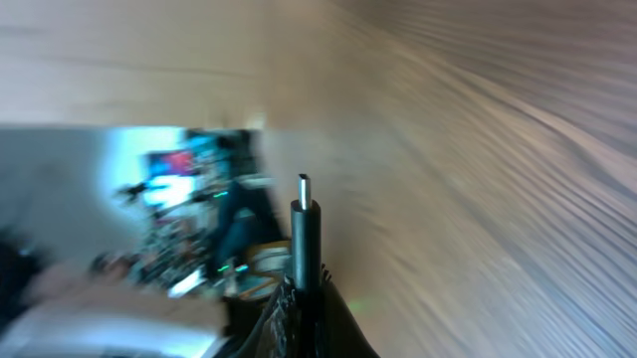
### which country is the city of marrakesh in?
morocco

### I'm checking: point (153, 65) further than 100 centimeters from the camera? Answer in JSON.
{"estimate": false}

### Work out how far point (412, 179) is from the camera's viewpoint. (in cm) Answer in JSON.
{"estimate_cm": 27.8}

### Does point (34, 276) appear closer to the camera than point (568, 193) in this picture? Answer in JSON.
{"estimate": false}

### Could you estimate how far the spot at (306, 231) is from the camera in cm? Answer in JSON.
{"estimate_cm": 8.3}

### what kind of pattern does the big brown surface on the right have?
streaky wood grain

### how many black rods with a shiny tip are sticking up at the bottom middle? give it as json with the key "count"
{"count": 1}

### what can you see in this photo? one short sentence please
a black rod with a silvery tip, a brown wooden surface, and a blurry, cluttered room with a bright screen-like shape.

